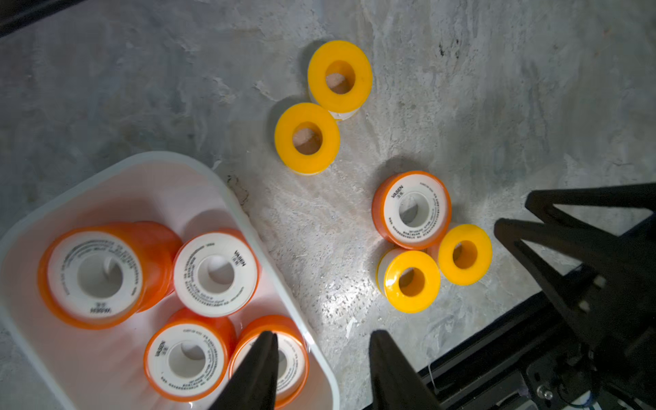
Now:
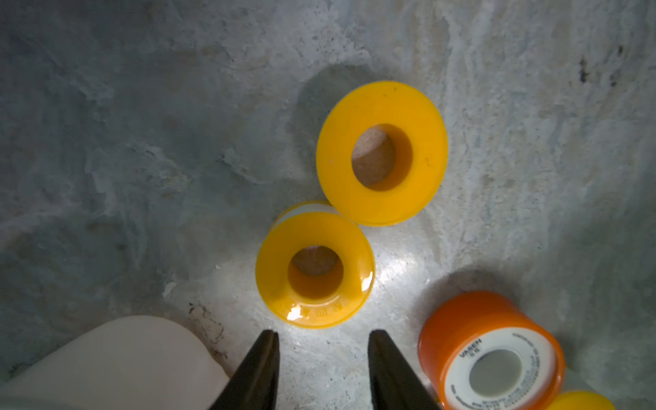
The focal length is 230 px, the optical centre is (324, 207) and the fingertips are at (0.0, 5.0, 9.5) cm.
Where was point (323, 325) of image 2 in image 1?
[312, 170]
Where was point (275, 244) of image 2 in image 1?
[285, 120]
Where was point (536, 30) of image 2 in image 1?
[415, 30]
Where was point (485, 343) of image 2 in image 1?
[405, 188]
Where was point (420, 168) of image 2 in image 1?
[359, 82]
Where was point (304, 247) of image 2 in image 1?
[301, 124]
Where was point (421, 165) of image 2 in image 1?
[360, 80]
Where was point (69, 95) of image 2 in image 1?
[175, 48]
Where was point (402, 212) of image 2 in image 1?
[353, 105]
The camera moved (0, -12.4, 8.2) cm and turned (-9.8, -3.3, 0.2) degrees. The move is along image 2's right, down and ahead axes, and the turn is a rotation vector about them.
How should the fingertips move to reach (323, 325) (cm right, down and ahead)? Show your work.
In image 1: (312, 170)
Lens distortion: small
With the camera's turn undone = (312, 170) rotated by (9.8, 3.3, -0.2) degrees = (325, 128)
Disparity in y = 128 - 325 = -197 px
Pixels from centre = 128 - 207 = -79 px
Depth = (focal length * move down - pixels from centre * move ahead) / disparity = (230 * (-12.4) - (-79) * 8.2) / (-197) = (-2852 - (-647.8)) / (-197) = -2204.2 / (-197) = 11.2 cm
Right of the camera: about -0.1 cm
Down from the camera: about 5.4 cm
Offset = (right, down, depth) - fingertips = (-0.1, 5.4, 11.2) - (0.0, 5.0, 9.5) = (-0.1, 0.4, 1.7) cm
Would the fingertips close on that exact spot? maybe
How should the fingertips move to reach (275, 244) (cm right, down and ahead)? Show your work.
In image 1: (285, 120)
Lens distortion: small
With the camera's turn undone = (285, 120) rotated by (9.8, 3.3, -0.2) degrees = (295, 73)
Disparity in y = 73 - 244 = -171 px
Pixels from centre = 73 - 207 = -134 px
Depth = (focal length * move down - pixels from centre * move ahead) / disparity = (230 * (-12.4) - (-134) * 8.2) / (-171) = (-2852 - (-1098.8)) / (-171) = -1753.2 / (-171) = 10.3 cm
Right of the camera = (x - centre x) * depth / focal length = (275 - 324) * 10.3 / 230 = -2.2 cm
Down from the camera = (y - centre y) * depth / focal length = (244 - 207) * 10.3 / 230 = 1.7 cm
Offset = (right, down, depth) - fingertips = (-2.2, 1.7, 10.3) - (0.0, 5.0, 9.5) = (-2.2, -3.3, 0.8) cm
Would the fingertips close on that exact spot? no
